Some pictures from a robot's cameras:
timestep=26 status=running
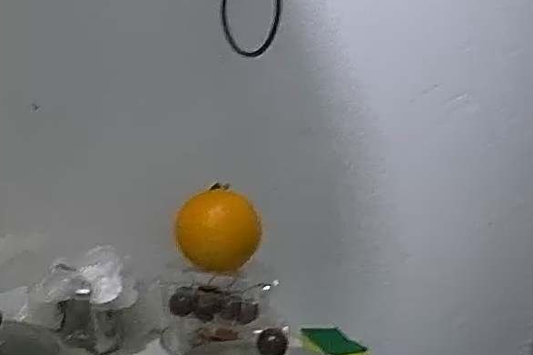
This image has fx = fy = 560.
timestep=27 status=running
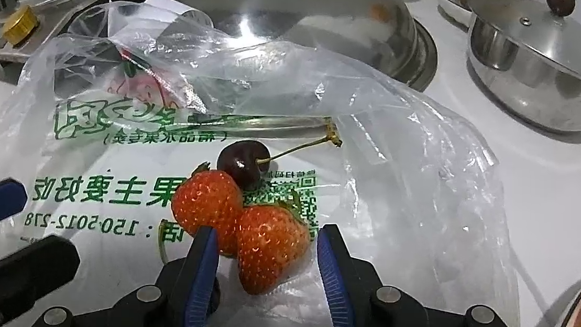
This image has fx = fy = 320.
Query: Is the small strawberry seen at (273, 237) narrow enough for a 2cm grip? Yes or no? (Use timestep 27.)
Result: no
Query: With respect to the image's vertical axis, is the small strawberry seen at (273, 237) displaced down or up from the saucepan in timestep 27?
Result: down
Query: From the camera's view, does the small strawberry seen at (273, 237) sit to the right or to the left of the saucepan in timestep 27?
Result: left
